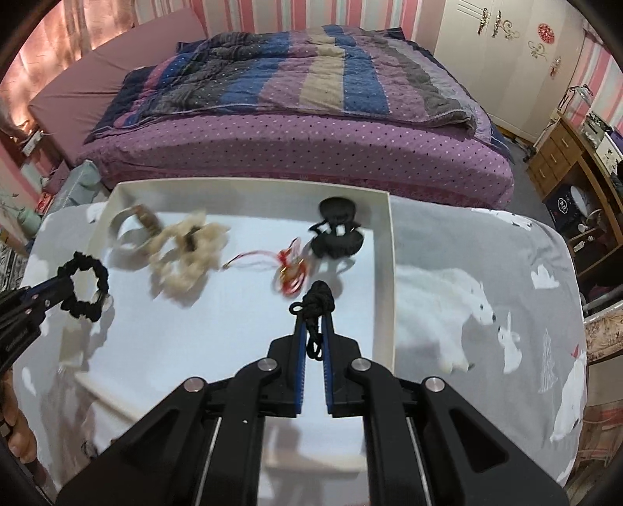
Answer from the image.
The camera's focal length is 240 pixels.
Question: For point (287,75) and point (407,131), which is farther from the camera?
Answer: point (287,75)

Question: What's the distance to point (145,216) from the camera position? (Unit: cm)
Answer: 19.4 cm

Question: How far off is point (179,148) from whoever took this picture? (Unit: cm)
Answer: 77.0 cm

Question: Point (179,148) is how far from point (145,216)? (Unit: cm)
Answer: 77.9 cm

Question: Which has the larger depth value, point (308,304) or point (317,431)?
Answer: point (317,431)

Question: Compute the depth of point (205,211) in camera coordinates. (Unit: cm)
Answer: 23.9 cm

